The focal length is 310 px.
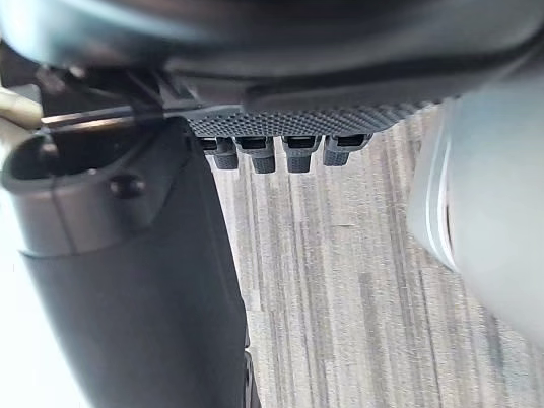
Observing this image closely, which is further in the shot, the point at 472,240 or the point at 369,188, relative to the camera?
the point at 369,188

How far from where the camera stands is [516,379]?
503 mm

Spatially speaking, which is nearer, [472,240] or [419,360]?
[472,240]

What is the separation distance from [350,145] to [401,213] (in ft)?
1.849

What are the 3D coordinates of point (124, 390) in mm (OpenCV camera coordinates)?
(-25, 32, 51)

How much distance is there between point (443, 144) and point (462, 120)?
0.012 metres

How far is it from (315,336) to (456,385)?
0.284 metres

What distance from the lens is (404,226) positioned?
62.6cm

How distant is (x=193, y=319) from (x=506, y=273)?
0.217 ft

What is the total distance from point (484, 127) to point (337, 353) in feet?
2.353

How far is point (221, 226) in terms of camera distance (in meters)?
0.067

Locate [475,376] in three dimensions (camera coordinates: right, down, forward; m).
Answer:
(0.359, 0.304, 0.535)

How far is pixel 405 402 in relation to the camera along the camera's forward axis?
59.2 centimetres

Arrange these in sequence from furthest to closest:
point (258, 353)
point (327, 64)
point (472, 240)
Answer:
point (258, 353), point (472, 240), point (327, 64)

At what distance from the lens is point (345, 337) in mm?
671

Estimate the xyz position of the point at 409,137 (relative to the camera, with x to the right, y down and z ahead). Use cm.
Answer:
(28.4, -13.6, 63.9)

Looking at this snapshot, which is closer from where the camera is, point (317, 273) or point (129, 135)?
point (129, 135)

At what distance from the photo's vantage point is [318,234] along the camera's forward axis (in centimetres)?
73.2

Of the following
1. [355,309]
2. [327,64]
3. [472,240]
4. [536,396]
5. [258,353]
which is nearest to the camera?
[327,64]

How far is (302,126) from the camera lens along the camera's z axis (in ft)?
0.287

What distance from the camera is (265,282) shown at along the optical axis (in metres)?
0.799

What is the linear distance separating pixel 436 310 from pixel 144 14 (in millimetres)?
672

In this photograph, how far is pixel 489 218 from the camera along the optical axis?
67mm
